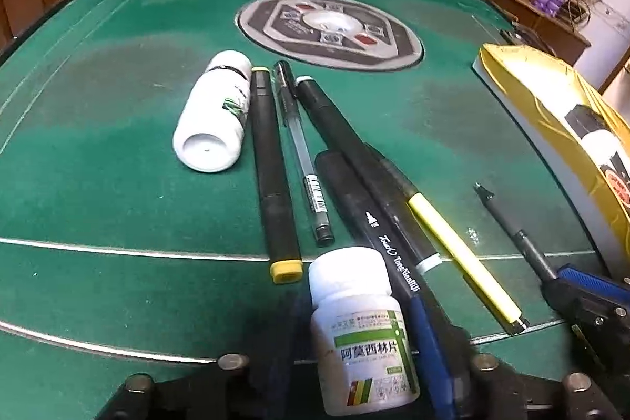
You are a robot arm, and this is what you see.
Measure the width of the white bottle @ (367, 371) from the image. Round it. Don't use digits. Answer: three centimetres
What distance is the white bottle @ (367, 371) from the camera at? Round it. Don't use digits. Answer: ten centimetres
